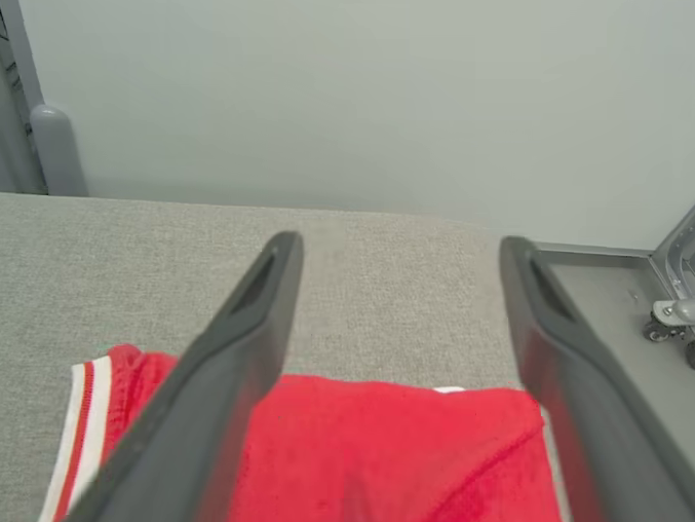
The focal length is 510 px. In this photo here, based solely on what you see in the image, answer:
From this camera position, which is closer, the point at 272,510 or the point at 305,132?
the point at 272,510

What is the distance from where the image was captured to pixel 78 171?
25.46 inches

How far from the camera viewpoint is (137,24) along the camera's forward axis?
0.522 metres

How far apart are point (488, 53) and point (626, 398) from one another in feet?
1.868

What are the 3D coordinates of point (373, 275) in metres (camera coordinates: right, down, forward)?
(0.018, 0.010, 0.353)

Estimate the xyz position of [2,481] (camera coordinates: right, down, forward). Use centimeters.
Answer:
(-14.5, 9.2, 23.3)

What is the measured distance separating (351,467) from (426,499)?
1.44 inches

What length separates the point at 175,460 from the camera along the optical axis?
0.069 metres

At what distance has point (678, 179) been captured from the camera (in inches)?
28.39

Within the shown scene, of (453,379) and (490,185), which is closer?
(453,379)

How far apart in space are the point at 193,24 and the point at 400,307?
38.6 cm

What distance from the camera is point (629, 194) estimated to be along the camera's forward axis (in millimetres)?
741

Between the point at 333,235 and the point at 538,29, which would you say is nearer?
the point at 333,235

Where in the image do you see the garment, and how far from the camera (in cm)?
[389, 495], 22.6 cm

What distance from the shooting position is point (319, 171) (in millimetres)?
676

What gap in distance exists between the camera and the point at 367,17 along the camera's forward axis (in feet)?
1.716

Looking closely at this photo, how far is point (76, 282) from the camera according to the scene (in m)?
0.311

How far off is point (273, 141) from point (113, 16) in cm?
21.1
